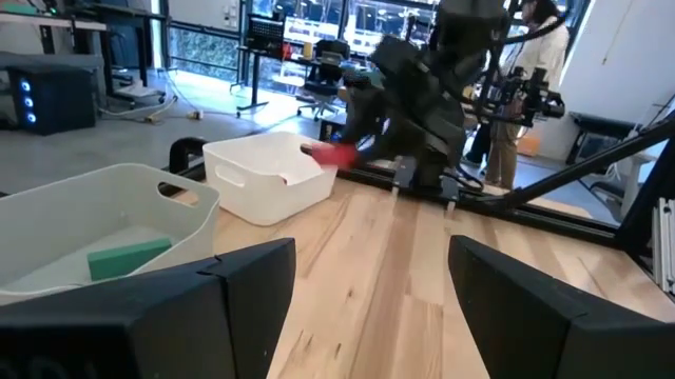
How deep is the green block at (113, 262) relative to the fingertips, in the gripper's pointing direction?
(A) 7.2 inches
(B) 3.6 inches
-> A
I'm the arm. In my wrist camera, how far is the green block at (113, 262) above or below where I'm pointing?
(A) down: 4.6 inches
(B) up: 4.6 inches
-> A
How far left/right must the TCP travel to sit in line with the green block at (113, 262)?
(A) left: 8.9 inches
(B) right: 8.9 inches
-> A
